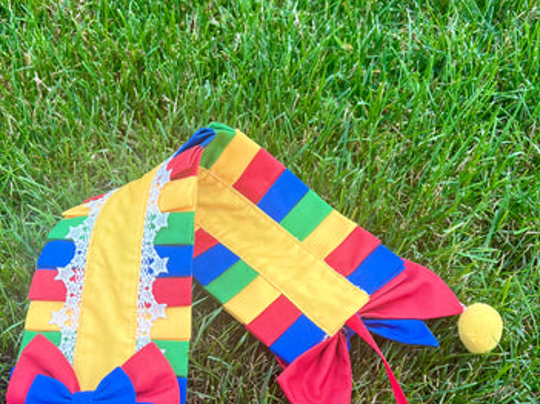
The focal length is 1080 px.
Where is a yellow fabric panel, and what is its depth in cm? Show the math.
Position in the image: (111, 284)
Opposite edges: (93, 387), (133, 182)
Span in the image = sqrt((133 - 93)**2 + (387 - 182)**2) = 209 px
Real span ~ 12.7 cm
Depth = focal length * real span / span in the image = 1080 * 12.7 / 209 = 65.6 cm
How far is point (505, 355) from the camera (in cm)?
68.4
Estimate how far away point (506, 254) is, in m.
0.74
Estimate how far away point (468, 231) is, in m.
0.75
